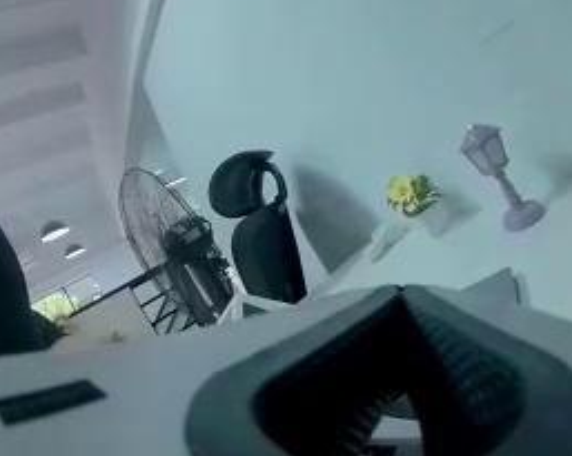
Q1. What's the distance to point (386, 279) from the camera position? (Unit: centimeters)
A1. Somewhere near 65.7 centimeters.

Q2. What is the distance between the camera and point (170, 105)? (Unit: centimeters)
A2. 183.4 centimeters from the camera.

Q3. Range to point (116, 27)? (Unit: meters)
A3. It's roughly 2.023 meters from the lens.

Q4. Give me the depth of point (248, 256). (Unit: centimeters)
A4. Depth: 78.6 centimeters.

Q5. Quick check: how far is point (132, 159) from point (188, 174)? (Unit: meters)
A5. About 1.677 meters, straight-line.

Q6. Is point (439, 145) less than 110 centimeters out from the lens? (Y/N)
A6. Y

